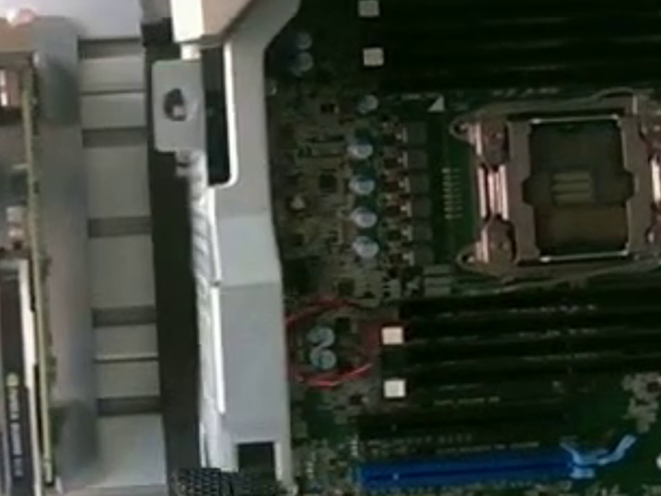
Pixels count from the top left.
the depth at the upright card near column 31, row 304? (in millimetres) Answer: The camera is 287 mm from the upright card near column 31, row 304.
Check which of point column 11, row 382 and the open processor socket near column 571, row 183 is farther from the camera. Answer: The open processor socket near column 571, row 183, by depth.
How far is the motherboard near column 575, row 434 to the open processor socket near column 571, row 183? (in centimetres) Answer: Estimated: 10.8 cm.
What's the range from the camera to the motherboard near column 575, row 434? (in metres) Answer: The camera is 0.394 m from the motherboard near column 575, row 434.
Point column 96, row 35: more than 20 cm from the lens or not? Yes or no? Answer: yes
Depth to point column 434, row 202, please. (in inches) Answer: I'd say 14.8 in.
